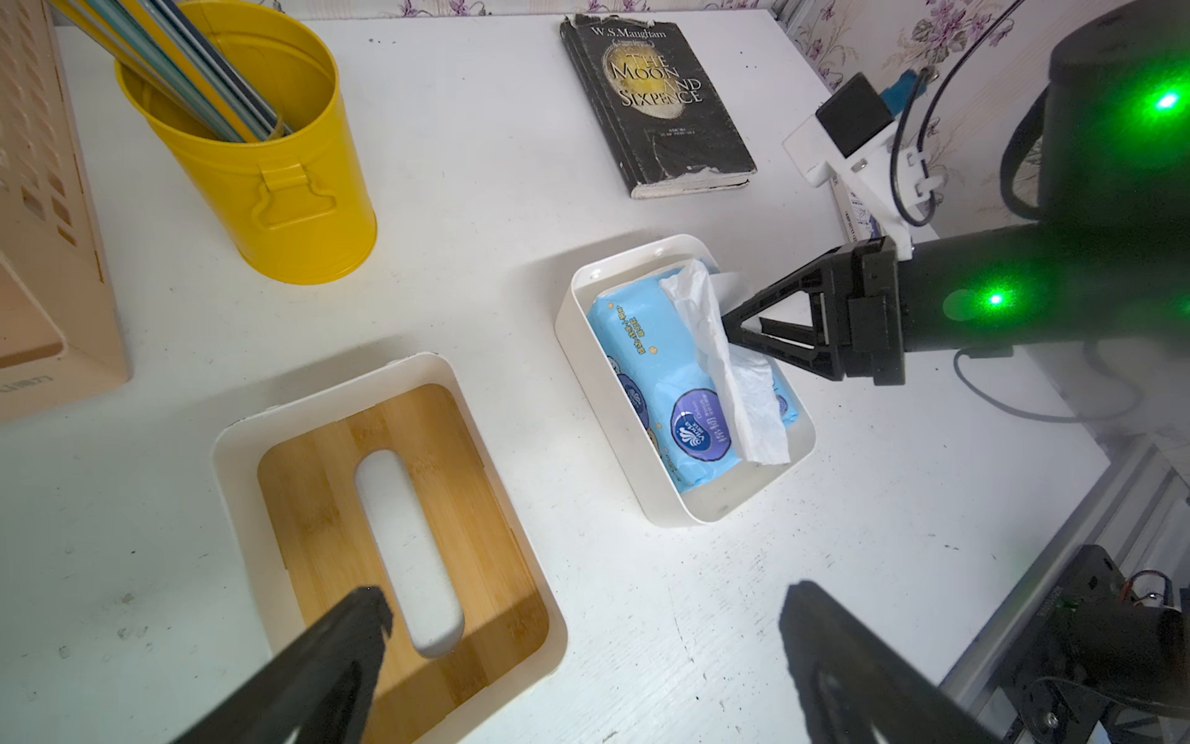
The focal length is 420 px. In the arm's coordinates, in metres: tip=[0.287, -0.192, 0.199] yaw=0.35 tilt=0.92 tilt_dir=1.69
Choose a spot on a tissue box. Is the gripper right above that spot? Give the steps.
Tissue box: at (741, 487)
Going straight down, the gripper lands at: (505, 581)
Error right in the picture: about 0.150 m
Error up in the picture: about 0.053 m
Picture right, in the arm's axes = (cos(yaw), sin(yaw)) = (cos(0.35), sin(0.35)) = (0.939, 0.343)
Picture up, in the arm's axes = (-sin(yaw), cos(yaw)) = (-0.343, 0.939)
Move = error right * picture right + error up * picture up = 0.150 * (0.939, 0.343) + 0.053 * (-0.343, 0.939) = (0.123, 0.101) m
New position = tip + move = (0.287, -0.192) + (0.123, 0.101) = (0.410, -0.091) m
Distance to move = sqrt(0.123^2 + 0.101^2) = 0.159 m
Lined up (within 0.02 m)? 0.159 >= 0.02, so no
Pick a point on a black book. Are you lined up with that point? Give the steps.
Black book: at (679, 150)
Going straight down, the gripper lands at: (505, 581)
Error right in the picture: about 0.147 m
Error up in the picture: about 0.368 m
Picture right, in the arm's axes = (cos(yaw), sin(yaw)) = (cos(0.35), sin(0.35)) = (0.939, 0.343)
Picture up, in the arm's axes = (-sin(yaw), cos(yaw)) = (-0.343, 0.939)
Move = error right * picture right + error up * picture up = 0.147 * (0.939, 0.343) + 0.368 * (-0.343, 0.939) = (0.012, 0.396) m
New position = tip + move = (0.287, -0.192) + (0.012, 0.396) = (0.299, 0.204) m
Distance to move = sqrt(0.012^2 + 0.396^2) = 0.396 m
Lined up (within 0.02 m)? 0.396 >= 0.02, so no
